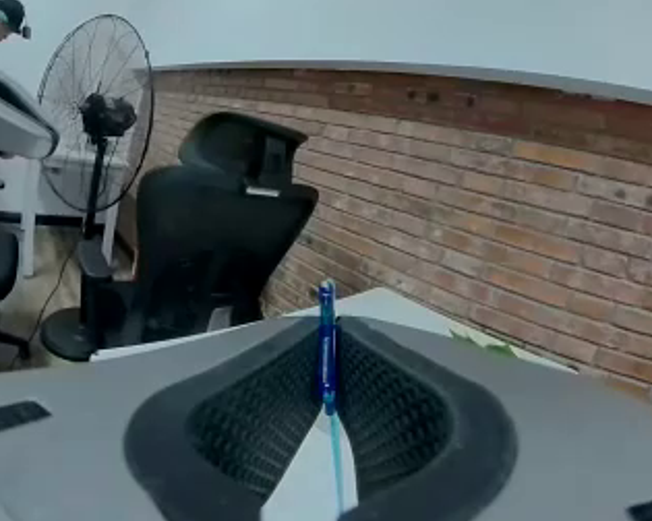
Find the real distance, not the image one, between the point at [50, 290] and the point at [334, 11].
About 209 centimeters, straight-line.

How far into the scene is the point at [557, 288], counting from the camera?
Around 73 centimeters.

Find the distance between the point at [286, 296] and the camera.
Its depth is about 129 centimeters.

